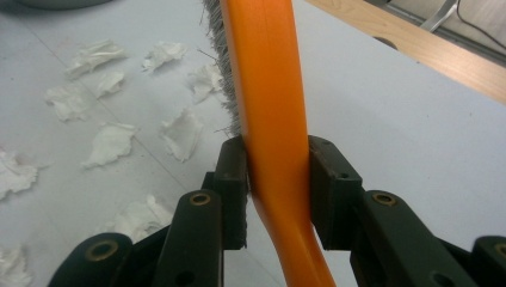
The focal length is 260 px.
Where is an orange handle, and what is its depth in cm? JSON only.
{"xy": [257, 19], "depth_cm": 8.0}
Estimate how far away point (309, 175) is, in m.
0.093
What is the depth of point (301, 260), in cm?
9.2
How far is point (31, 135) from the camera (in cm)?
24.6
